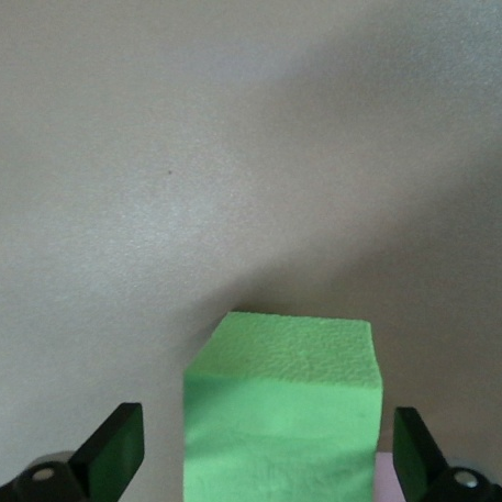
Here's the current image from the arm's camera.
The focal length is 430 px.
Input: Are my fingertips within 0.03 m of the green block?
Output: no
